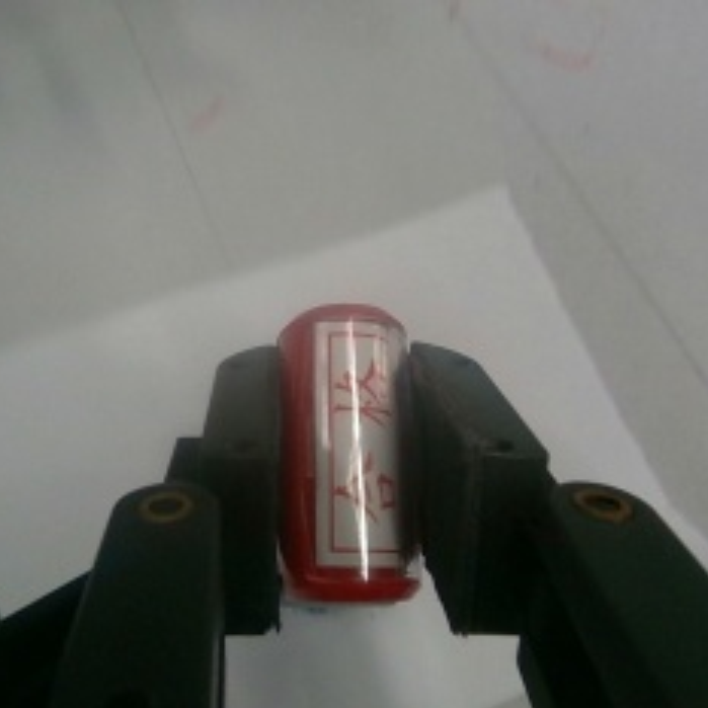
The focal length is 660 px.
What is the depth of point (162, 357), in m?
0.156
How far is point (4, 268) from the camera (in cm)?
16.6
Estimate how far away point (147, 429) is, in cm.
14.9
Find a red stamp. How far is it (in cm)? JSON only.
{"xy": [344, 454], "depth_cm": 8.8}
